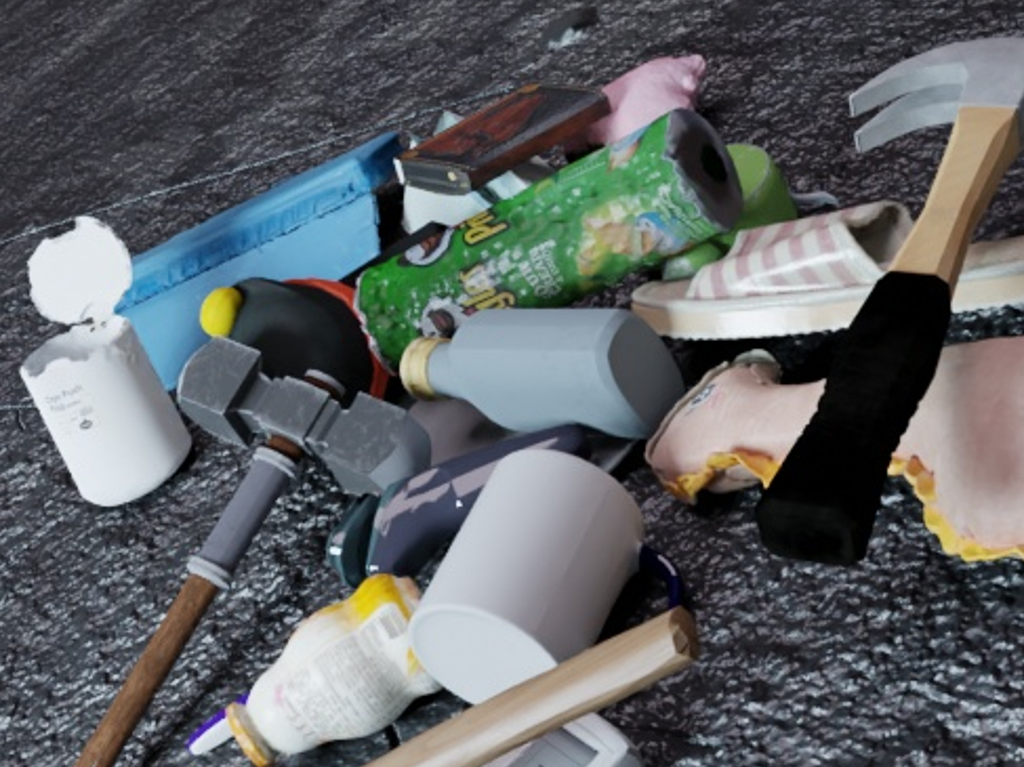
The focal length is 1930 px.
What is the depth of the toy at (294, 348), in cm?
113.9
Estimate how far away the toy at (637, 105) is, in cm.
121.4
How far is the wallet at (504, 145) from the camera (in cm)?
117.3
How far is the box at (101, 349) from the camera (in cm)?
121.0
